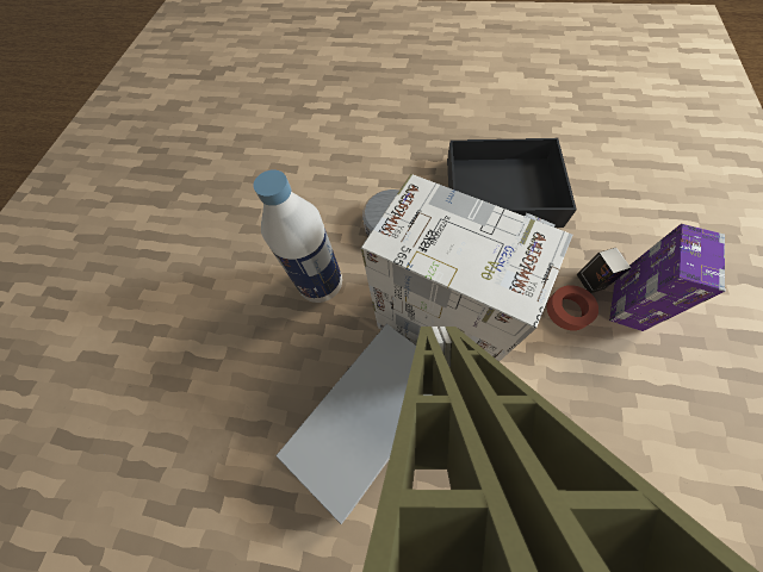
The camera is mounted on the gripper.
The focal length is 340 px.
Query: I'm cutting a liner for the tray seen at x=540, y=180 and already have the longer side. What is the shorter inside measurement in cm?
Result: 12.9 cm
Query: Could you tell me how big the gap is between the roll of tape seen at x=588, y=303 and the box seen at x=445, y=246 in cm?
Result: 5.8 cm
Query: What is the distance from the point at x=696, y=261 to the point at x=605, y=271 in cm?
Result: 8.7 cm
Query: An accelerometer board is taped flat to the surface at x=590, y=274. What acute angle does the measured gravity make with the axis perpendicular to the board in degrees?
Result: 90 deg
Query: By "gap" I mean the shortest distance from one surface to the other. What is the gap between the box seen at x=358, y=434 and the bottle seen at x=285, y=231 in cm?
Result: 9.7 cm
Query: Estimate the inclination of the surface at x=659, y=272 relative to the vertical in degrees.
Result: 0 deg
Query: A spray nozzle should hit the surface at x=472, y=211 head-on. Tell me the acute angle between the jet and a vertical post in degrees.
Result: 0 deg
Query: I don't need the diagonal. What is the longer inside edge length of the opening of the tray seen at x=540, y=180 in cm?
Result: 15.6 cm
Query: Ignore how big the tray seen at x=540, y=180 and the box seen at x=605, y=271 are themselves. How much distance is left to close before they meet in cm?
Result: 7.3 cm
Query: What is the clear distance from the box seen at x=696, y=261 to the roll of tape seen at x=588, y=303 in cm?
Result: 2.2 cm
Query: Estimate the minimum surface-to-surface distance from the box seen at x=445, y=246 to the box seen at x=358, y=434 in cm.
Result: 0.6 cm
